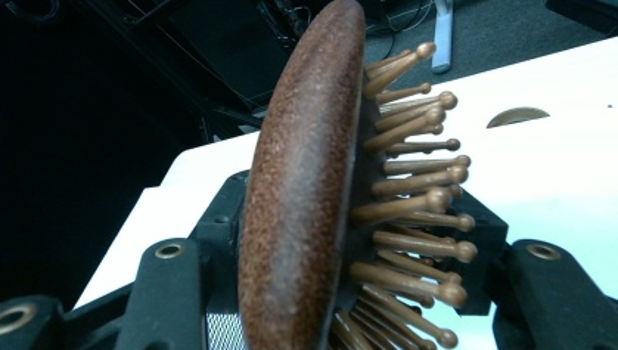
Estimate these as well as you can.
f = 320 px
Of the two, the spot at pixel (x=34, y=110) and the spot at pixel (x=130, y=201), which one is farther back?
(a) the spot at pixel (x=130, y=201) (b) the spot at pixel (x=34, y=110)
a
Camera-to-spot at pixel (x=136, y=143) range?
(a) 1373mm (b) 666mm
a
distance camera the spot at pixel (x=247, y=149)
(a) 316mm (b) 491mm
b
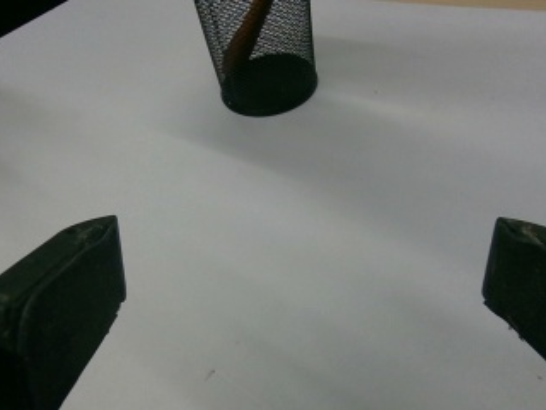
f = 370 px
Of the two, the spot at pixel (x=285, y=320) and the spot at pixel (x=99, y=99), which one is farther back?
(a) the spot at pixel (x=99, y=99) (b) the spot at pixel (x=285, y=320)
a
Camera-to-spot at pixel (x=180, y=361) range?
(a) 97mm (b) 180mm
b
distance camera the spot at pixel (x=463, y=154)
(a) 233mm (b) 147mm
a
